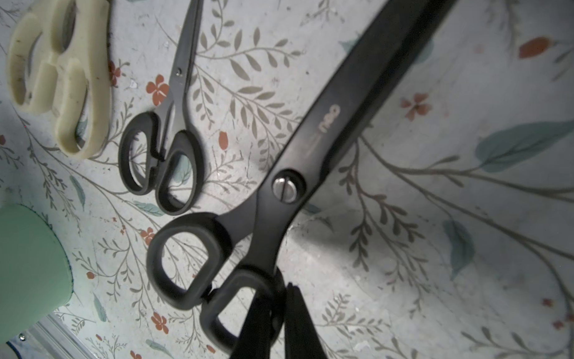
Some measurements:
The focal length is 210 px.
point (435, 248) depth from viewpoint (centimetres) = 10.0
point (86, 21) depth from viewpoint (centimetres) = 10.9
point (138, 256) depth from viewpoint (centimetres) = 15.9
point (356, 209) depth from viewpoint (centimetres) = 10.5
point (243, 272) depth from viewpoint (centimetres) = 7.9
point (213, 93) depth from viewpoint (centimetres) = 11.1
